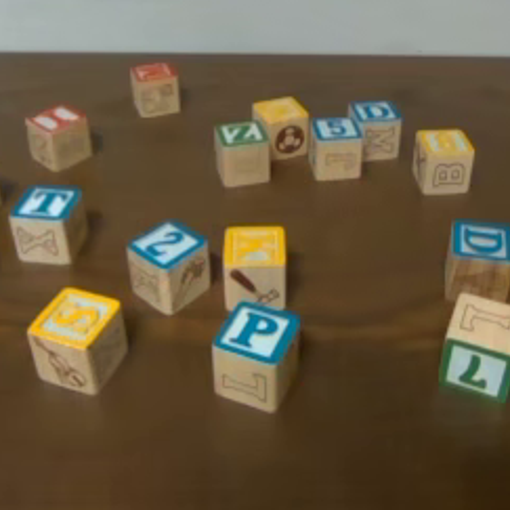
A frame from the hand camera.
Q1. Hey, how wide's the yellow-faced cube located at (441,158) in centimeters? Answer in a sentence.
A1. The yellow-faced cube located at (441,158) is roughly 3.5 cm across.

Q2. Hey, how wide's the patterned cube located at (166,252) in centimeters? Answer in a sentence.
A2. The patterned cube located at (166,252) is roughly 4.3 cm across.

Q3. What is the true 3D distance from the patterned cube located at (166,252) to the yellow-faced cube located at (441,158) in centimeters? Answer in a sentence.
A3. Measured point to point, the patterned cube located at (166,252) and the yellow-faced cube located at (441,158) are 18.4 cm apart.

Q4. From where the camera stands, is the yellow-faced cube located at (441,158) or the patterned cube located at (166,252) closer? Answer in a sentence.
A4. Weighing the yellow-faced cube located at (441,158) against the patterned cube located at (166,252) for camera distance, the nearer is the patterned cube.

